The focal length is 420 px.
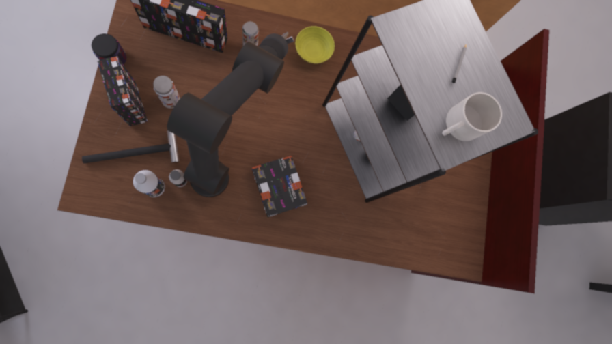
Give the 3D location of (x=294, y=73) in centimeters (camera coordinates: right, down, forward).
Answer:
(-4.3, -35.9, 152.3)

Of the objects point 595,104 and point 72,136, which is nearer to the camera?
point 595,104

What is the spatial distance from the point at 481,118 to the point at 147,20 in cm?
111.4

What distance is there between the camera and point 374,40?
158.9 cm

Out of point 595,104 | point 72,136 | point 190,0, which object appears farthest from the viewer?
point 72,136

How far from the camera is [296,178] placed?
55.92 inches

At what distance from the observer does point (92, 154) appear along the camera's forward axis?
1380mm

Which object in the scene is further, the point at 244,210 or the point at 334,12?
the point at 334,12

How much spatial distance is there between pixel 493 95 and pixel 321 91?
2.284 ft

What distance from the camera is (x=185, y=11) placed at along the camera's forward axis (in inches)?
51.18

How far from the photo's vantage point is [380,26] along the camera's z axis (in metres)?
0.938

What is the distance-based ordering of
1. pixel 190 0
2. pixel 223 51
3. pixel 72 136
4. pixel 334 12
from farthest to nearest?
1. pixel 72 136
2. pixel 334 12
3. pixel 223 51
4. pixel 190 0

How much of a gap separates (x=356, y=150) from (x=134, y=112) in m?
0.751

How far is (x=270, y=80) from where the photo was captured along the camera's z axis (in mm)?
1079

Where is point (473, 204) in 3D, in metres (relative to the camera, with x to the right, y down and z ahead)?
(0.612, 0.118, 1.528)

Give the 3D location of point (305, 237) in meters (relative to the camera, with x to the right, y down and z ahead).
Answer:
(-0.001, 0.222, 1.426)

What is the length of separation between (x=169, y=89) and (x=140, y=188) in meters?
0.319

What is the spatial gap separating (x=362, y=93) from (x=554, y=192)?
1.026 m

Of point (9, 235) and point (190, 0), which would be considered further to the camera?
point (9, 235)

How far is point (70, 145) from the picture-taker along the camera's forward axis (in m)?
2.010

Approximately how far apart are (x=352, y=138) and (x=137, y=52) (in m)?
0.811

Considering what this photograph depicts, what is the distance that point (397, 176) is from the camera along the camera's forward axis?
50.98 inches

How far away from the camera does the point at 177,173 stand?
1.305 metres
